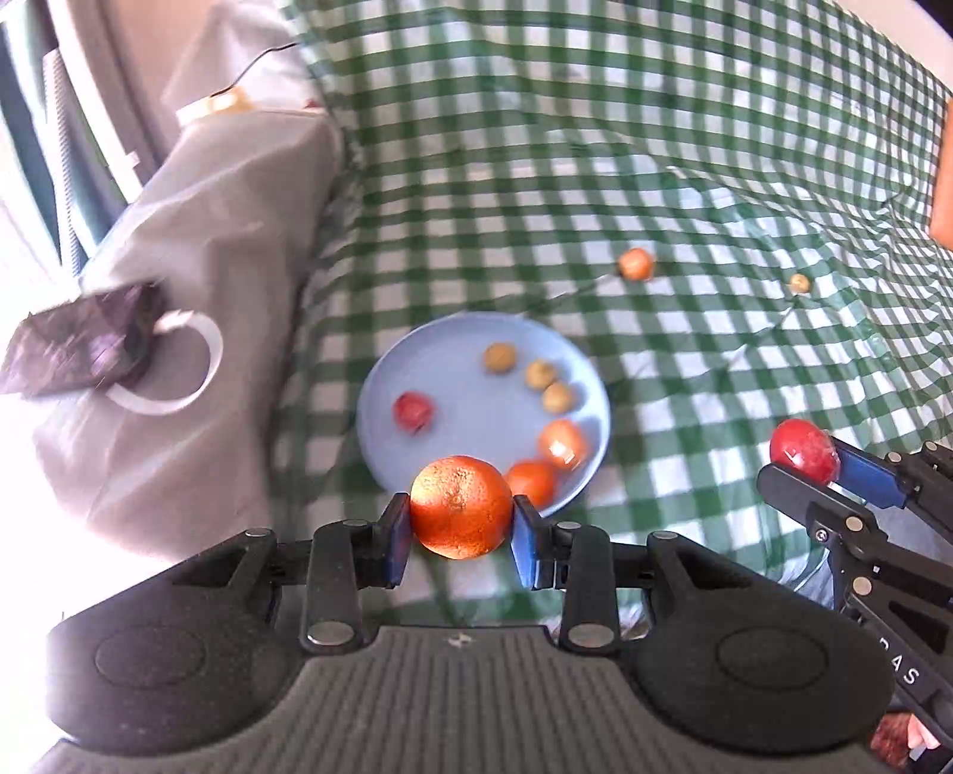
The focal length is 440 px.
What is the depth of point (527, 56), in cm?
49.4
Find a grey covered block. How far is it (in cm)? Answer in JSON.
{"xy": [197, 268], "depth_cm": 27.1}
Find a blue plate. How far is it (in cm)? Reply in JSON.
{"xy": [453, 358], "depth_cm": 39.5}
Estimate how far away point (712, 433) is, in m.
0.355
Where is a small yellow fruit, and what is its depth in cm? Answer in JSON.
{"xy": [799, 283], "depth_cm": 45.5}
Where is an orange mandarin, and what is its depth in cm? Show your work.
Location: (460, 506)
Edge pixels: (461, 455), (461, 559)
Span in the image = 559 - 455 = 104 px
Physical span ≈ 3.3 cm
Depth = focal length × physical span / span in the image = 440 × 3.3 / 104 = 14.0 cm
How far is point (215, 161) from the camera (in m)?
0.338
